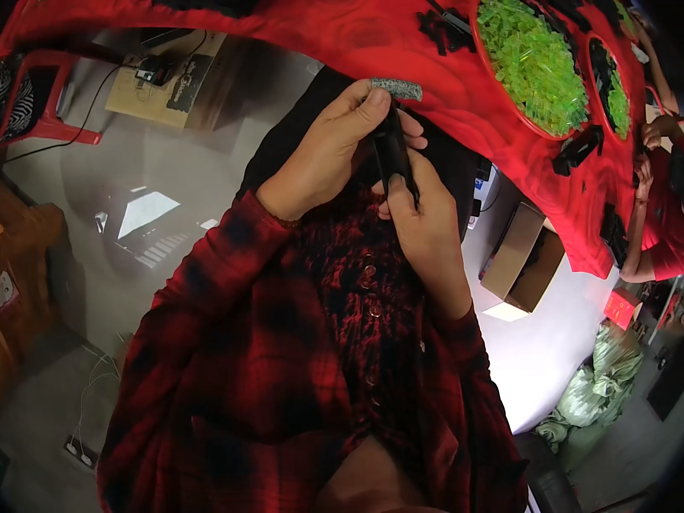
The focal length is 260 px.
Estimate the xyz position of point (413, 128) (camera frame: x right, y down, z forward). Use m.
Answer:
(0.068, -0.119, 0.218)

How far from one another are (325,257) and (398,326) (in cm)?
10.2

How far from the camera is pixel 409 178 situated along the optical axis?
0.237 meters

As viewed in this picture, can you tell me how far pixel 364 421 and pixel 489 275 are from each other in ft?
2.823

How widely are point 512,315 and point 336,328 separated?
3.328ft

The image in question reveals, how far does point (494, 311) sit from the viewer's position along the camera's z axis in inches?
35.72

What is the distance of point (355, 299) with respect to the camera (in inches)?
9.68

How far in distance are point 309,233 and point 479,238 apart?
2.944 feet

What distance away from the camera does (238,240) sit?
0.761ft

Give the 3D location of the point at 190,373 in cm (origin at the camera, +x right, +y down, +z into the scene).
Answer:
(-10.8, 8.5, 15.3)

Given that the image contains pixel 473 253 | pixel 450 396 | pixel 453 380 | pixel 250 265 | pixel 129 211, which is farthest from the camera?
pixel 129 211

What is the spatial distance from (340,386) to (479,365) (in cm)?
23.0

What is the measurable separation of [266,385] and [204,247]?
158 mm

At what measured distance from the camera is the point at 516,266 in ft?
2.619

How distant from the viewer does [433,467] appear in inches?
4.98

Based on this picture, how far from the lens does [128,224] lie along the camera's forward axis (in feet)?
4.234

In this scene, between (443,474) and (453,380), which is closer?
(443,474)

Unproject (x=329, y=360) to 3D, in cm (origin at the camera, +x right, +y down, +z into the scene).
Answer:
(-0.9, 7.7, 18.4)

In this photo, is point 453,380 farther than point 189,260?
No

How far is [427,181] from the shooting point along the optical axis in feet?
0.731

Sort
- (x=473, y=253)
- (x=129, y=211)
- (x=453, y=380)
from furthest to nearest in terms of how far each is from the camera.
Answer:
1. (x=129, y=211)
2. (x=473, y=253)
3. (x=453, y=380)

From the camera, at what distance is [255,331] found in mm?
181

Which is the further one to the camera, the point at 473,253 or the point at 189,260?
the point at 473,253
